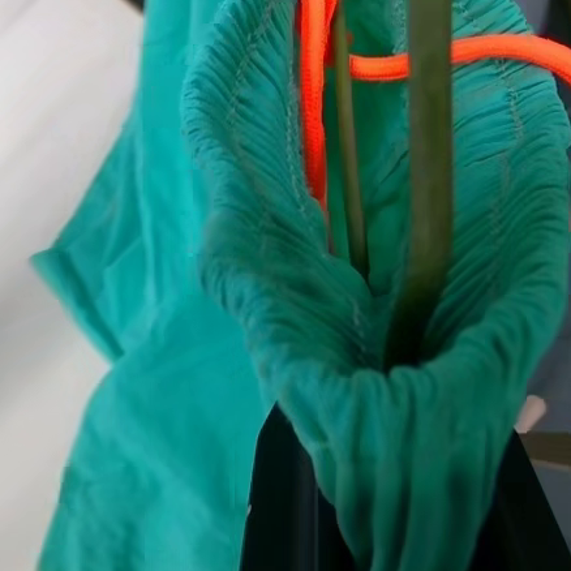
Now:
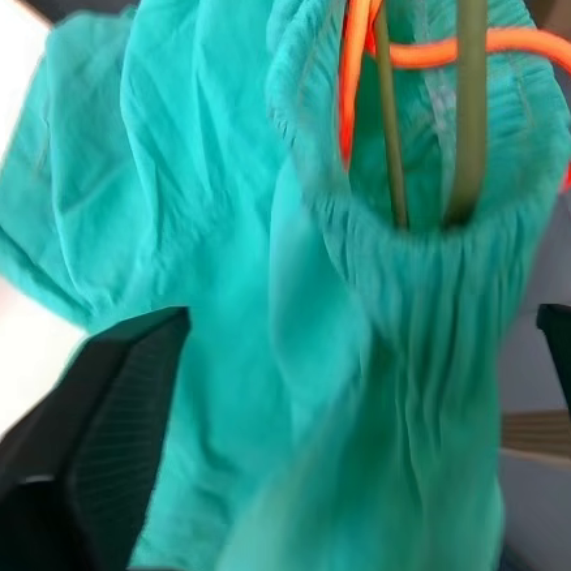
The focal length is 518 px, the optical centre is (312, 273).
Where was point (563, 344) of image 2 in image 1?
on the gripper
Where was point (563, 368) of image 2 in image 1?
on the gripper
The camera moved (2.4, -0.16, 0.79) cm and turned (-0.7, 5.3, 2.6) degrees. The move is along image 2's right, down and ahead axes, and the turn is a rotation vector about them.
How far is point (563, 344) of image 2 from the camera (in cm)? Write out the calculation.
Match in image 1: it moves with the camera, so can't triangulate
Estimated depth ≈ 9.2 cm
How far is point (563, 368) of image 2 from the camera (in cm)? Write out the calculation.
Match in image 1: it moves with the camera, so can't triangulate
Estimated depth ≈ 9.2 cm
